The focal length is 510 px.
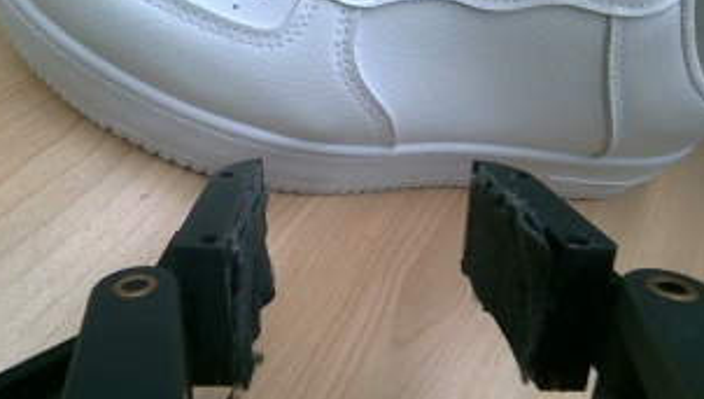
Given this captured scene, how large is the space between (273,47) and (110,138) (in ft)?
0.227

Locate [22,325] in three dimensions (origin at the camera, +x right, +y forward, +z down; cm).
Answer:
(-9.0, 13.2, 3.4)

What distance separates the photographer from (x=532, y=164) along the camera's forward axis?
0.182 metres

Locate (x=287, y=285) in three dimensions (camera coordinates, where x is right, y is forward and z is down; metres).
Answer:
(-0.021, 0.166, 0.028)

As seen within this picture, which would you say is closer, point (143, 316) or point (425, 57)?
point (143, 316)

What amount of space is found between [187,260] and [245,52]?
7.3 cm

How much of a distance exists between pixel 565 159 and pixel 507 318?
0.104 m

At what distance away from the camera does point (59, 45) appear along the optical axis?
132 mm

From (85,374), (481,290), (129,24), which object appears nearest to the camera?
(85,374)

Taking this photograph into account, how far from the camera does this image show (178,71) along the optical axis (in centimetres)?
13.0

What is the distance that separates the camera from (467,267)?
115 millimetres

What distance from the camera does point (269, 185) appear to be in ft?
0.562

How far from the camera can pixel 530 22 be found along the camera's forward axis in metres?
0.139

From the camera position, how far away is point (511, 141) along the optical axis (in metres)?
0.169

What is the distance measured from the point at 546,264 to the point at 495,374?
0.119 meters

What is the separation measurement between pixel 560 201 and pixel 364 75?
0.230 feet

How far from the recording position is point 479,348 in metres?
0.186

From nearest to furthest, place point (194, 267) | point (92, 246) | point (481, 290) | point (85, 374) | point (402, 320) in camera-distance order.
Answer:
1. point (85, 374)
2. point (194, 267)
3. point (481, 290)
4. point (92, 246)
5. point (402, 320)

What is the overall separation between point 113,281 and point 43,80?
12.4cm

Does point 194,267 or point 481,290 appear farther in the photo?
point 481,290

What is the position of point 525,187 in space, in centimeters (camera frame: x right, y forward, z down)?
(3.1, 9.4, -0.2)

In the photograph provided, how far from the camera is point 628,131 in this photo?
16.9 centimetres

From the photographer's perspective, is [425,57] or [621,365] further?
[425,57]
